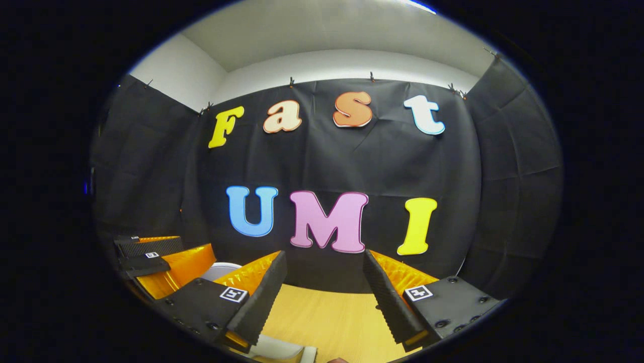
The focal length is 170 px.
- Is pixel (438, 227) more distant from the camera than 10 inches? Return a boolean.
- True
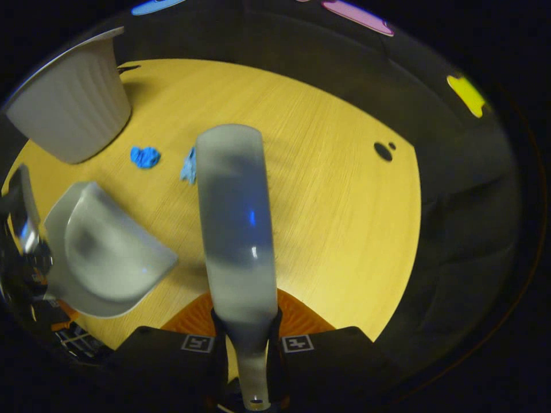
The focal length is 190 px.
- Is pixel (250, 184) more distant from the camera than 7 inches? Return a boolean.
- False
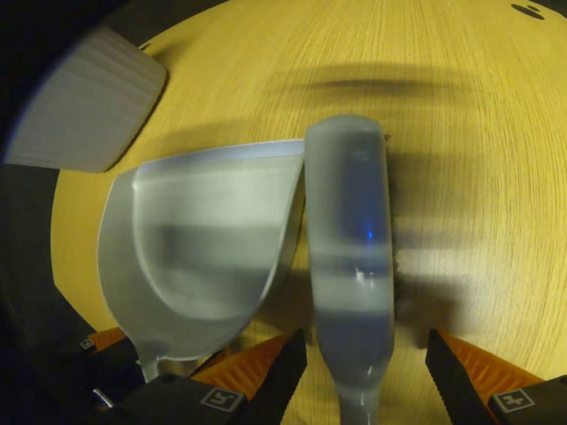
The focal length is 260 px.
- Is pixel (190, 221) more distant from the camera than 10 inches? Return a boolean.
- False
